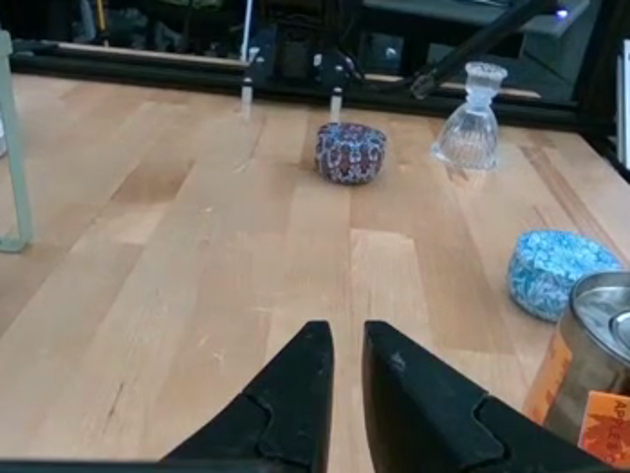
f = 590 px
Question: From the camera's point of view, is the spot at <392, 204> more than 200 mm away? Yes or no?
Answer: yes

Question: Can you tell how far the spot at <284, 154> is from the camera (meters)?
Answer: 0.579 m

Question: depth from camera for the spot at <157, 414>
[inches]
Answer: 10.9 in

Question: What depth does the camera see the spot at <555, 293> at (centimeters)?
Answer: 36.5 cm

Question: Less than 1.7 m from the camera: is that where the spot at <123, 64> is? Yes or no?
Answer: yes

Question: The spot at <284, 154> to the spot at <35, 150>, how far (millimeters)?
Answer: 233 mm

